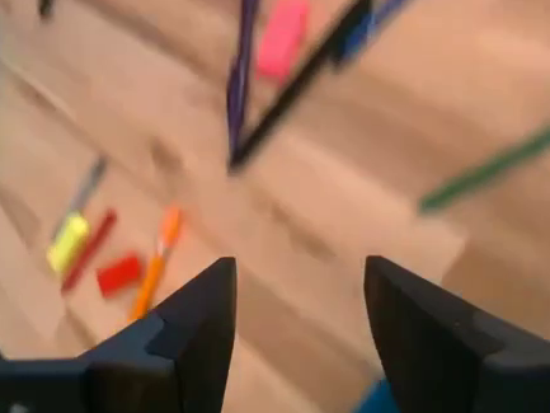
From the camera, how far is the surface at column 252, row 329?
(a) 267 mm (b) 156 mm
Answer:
a
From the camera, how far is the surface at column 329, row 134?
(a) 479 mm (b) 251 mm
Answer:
b
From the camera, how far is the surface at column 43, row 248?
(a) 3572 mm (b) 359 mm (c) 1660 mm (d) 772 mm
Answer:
b
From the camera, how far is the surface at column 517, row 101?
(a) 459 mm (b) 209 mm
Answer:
b
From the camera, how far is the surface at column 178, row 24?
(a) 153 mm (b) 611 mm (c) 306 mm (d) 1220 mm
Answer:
c
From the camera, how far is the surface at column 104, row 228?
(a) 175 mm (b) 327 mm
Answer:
b
